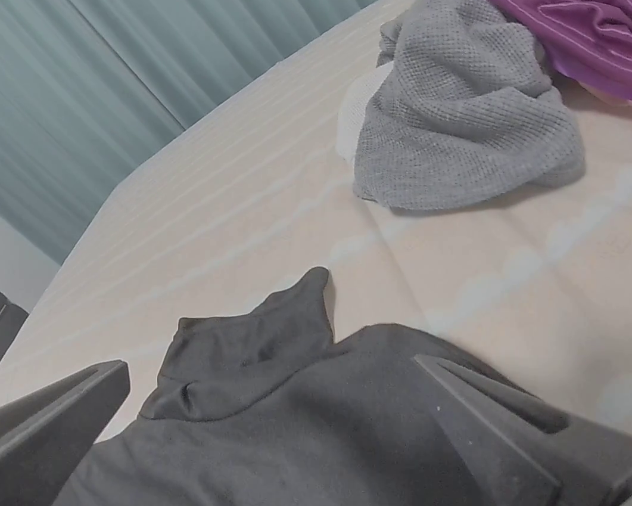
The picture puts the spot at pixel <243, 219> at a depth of 31.8 cm.
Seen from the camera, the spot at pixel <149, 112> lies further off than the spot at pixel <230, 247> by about 98.2 cm.
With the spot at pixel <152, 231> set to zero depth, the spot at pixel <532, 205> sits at -29.0 cm.
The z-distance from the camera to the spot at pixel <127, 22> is 96.4 cm.
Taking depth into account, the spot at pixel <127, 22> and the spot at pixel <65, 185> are 113.7 cm apart.
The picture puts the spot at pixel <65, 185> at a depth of 152.6 cm.
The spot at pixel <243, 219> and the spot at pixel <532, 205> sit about 25.6 cm from each other.
